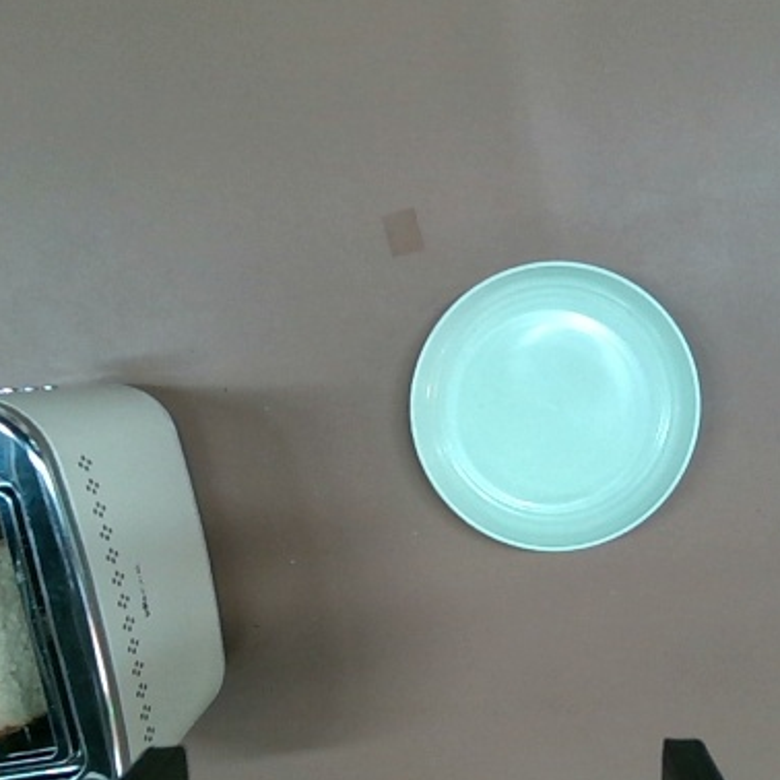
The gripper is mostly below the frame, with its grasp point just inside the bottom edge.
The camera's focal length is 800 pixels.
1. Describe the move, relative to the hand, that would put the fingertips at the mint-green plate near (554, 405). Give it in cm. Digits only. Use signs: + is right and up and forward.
[+6.1, +6.4, +40.7]
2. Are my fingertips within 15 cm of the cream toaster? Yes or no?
no
